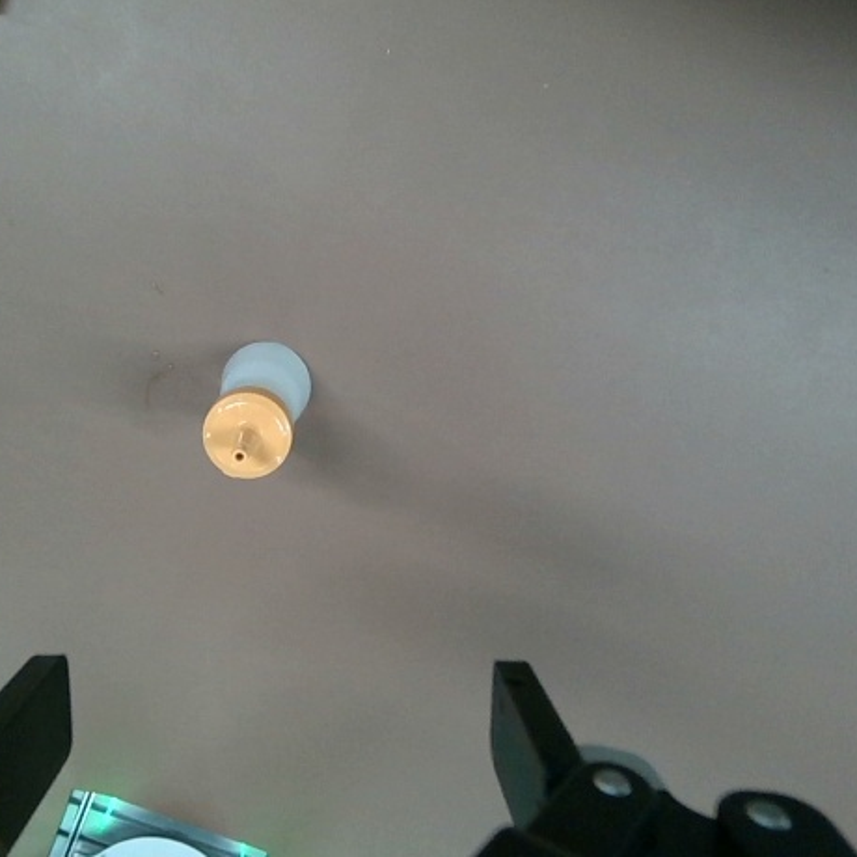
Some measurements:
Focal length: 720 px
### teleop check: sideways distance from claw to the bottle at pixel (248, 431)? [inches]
left: 1.4 in

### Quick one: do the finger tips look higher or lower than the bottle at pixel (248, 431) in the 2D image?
lower

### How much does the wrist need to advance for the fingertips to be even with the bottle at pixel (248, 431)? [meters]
0.264 m

